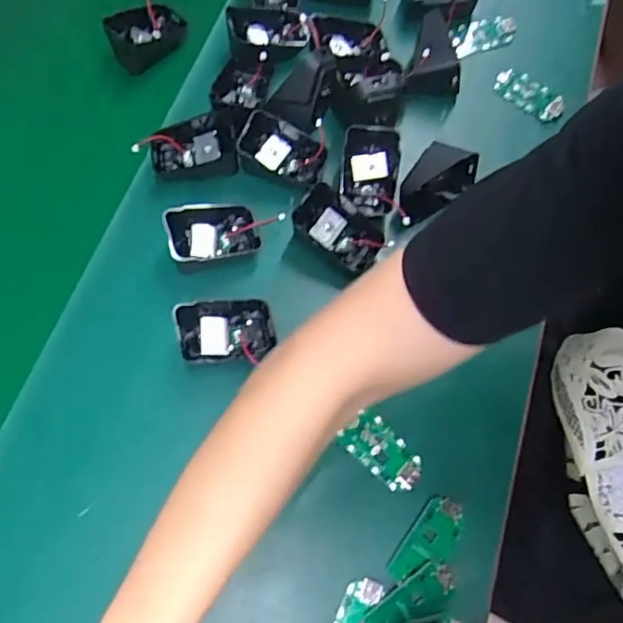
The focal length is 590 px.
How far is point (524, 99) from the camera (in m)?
0.522
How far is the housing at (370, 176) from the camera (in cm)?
46.6
